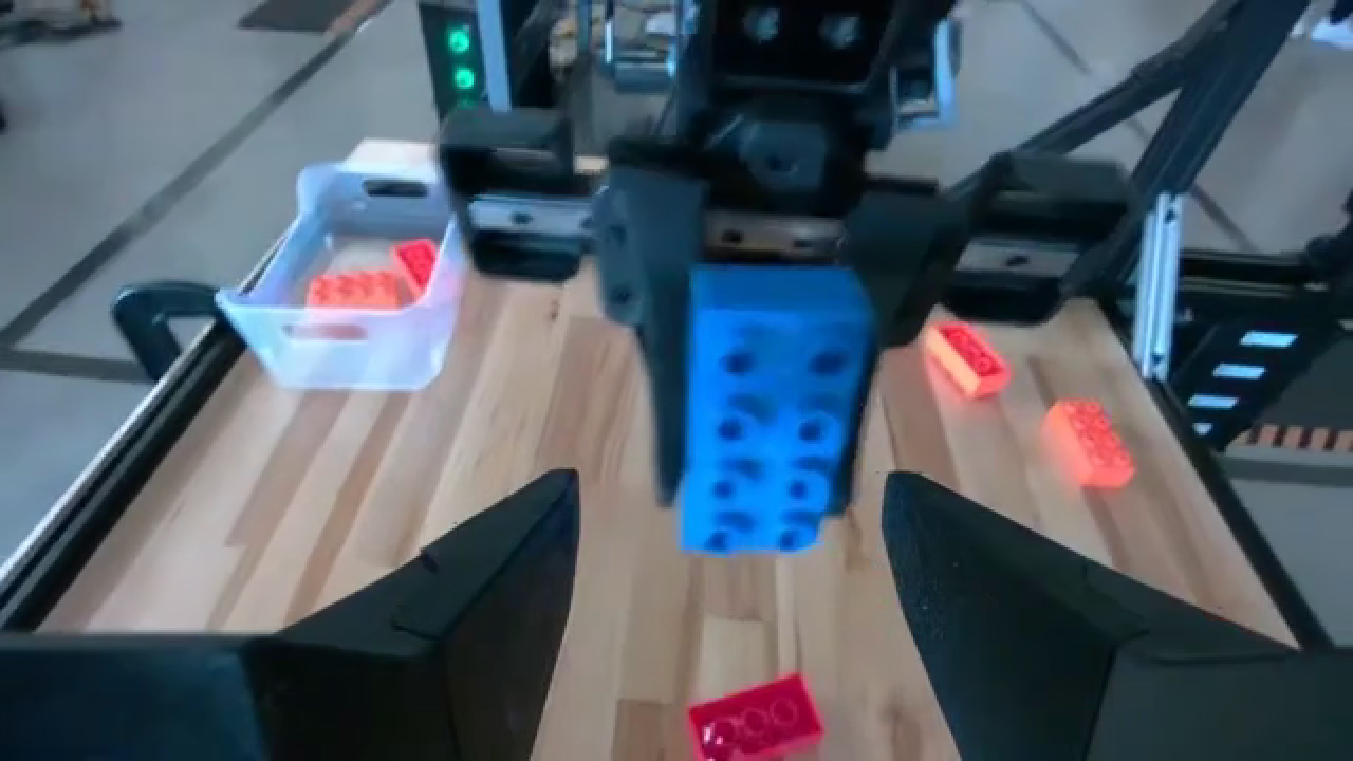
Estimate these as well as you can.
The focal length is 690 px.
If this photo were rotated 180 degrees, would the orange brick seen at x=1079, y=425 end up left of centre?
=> yes
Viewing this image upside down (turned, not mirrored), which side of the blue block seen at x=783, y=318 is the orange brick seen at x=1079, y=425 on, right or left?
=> left
